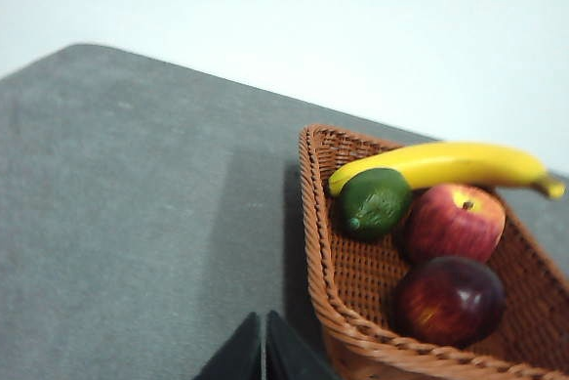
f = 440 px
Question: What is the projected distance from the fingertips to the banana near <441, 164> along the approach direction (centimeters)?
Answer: It's 29.9 cm.

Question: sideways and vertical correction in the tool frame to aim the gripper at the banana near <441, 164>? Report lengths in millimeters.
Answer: The in-plane displacement from the gripper axis to the banana near <441, 164> amounts to 164 mm to the right and 27 mm down.

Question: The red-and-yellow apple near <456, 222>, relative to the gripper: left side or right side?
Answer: Right.

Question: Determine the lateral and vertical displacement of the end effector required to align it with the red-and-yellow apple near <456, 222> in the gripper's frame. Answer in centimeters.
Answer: It's 14.2 cm to the right and 4.8 cm down in the gripper's frame.

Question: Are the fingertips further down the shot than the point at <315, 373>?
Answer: No.

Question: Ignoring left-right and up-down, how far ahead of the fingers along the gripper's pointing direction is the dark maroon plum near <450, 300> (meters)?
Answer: 0.130 m ahead.

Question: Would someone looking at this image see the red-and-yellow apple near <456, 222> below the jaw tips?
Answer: No.

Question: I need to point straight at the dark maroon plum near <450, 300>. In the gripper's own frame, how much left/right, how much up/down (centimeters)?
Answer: The in-plane displacement from the gripper axis to the dark maroon plum near <450, 300> amounts to 11.2 cm to the right and 7.0 cm down.

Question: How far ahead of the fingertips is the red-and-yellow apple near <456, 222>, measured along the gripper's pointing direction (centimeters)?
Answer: About 20.4 cm along the axis.

